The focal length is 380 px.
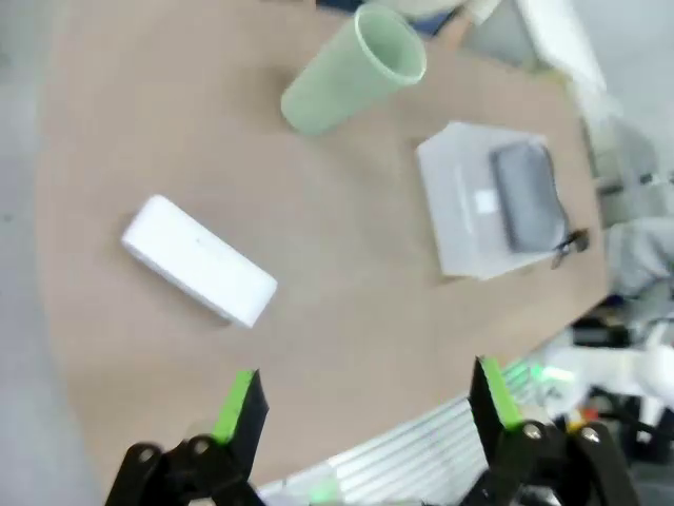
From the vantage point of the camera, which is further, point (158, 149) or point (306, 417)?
point (306, 417)

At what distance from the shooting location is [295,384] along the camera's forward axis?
40.9cm

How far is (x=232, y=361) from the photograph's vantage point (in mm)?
376

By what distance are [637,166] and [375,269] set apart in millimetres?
2044

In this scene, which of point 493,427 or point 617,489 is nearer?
point 617,489

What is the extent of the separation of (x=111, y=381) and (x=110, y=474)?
0.104 m

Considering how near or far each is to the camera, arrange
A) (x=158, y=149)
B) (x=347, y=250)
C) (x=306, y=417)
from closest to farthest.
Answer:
(x=158, y=149) < (x=306, y=417) < (x=347, y=250)

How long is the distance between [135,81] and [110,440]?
375mm

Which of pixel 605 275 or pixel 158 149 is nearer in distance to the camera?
pixel 158 149

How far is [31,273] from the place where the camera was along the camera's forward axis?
33.26 inches

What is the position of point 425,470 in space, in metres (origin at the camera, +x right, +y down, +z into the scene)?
(0.177, 0.424, 0.673)

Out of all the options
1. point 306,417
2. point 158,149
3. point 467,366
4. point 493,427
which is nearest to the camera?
point 493,427

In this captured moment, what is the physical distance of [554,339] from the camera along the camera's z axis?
0.914 metres

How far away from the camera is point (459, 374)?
54.0 cm

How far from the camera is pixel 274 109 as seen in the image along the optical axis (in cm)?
42.8

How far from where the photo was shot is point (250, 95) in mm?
413

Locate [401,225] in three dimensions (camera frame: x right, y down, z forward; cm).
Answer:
(8.6, -4.5, 50.5)

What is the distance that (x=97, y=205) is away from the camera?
1.047ft

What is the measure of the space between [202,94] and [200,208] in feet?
0.437

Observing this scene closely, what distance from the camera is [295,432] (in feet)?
1.322

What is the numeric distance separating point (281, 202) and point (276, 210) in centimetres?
1.1

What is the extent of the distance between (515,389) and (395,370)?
0.533 meters

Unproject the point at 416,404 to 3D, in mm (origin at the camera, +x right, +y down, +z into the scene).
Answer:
(108, 199, 493)
